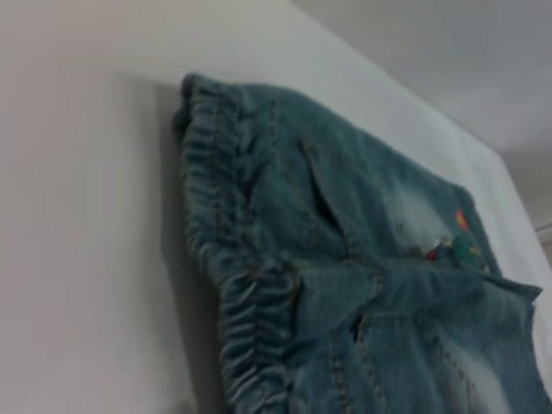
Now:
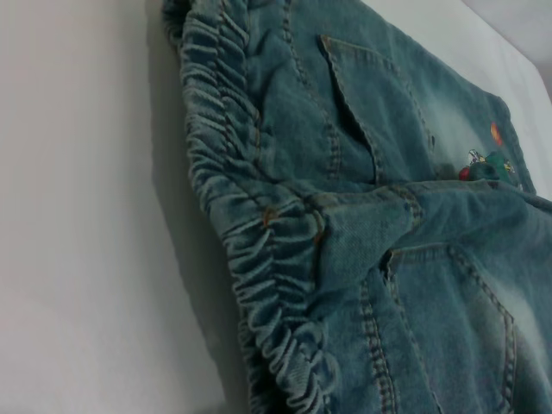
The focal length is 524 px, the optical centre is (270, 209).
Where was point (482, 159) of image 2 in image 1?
[448, 243]
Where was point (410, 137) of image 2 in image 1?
[380, 223]
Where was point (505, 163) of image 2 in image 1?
[471, 247]
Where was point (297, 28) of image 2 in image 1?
[281, 133]
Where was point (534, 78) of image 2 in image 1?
[499, 171]
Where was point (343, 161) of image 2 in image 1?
[319, 242]
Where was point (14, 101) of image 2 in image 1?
[57, 191]
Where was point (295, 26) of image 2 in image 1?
[279, 131]
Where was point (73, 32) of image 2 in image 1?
[103, 138]
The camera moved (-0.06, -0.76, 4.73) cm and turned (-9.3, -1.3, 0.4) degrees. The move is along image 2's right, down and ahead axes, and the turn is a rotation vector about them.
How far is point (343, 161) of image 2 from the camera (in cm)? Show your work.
Match in image 1: (319, 242)
Lens distortion: small
With the camera's turn undone = (319, 242) rotated by (9.3, 1.3, -0.4) degrees = (331, 156)
Parallax in x = 331 - 343 = -12 px
Pixels from centre = 331 - 270 = 61 px
Depth = (focal length * move right - pixels from centre * move ahead) / parallax = (524 * (-0.06) - 61 * 4.73) / (-12) = (-31.44 - 288.53) / (-12) = -319.97 / (-12) = 26.7 cm
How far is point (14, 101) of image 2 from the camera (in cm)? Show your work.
Match in image 1: (57, 191)
Lens distortion: small
With the camera's turn undone = (57, 191) rotated by (9.3, 1.3, -0.4) degrees = (67, 107)
Parallax in x = 67 - 14 = 53 px
Pixels from centre = 67 - 270 = -203 px
Depth = (focal length * move right - pixels from centre * move ahead) / parallax = (524 * (-0.06) - (-203) * 4.73) / 53 = (-31.44 - (-960.19)) / 53 = 928.75 / 53 = 17.5 cm
